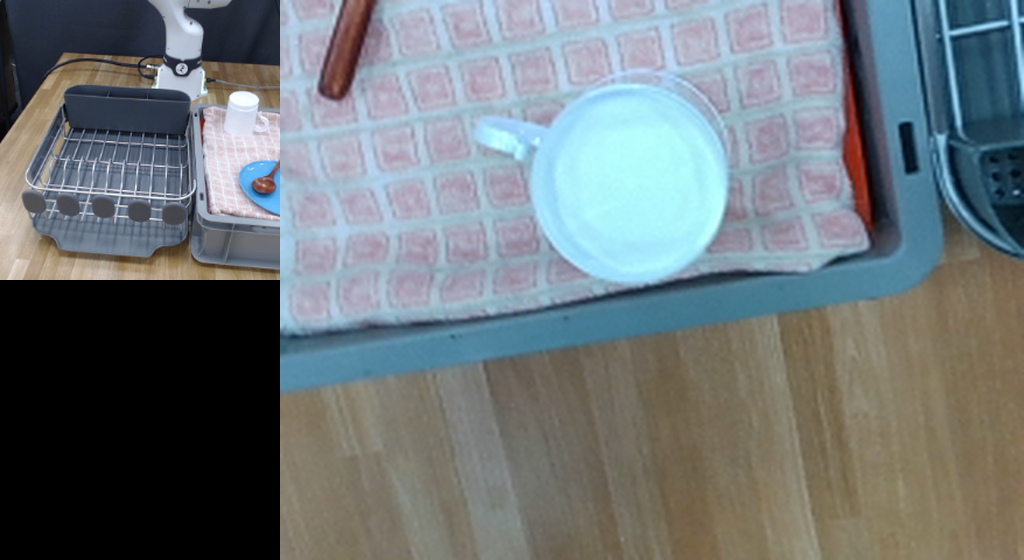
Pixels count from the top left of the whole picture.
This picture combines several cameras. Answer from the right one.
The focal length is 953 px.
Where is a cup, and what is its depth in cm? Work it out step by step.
Pixel: (631, 177)
Endpoints: (589, 93), (641, 286)
Size in the image = √((641 − 589)² + (286 − 93)²) = 200 px
Real size ≈ 6.7 cm
Distance = focal length × real size ÷ size in the image = 953 × 6.7 ÷ 200 = 31.9 cm
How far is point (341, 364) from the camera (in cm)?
39.5
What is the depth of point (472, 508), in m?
0.539
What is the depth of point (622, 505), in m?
0.534
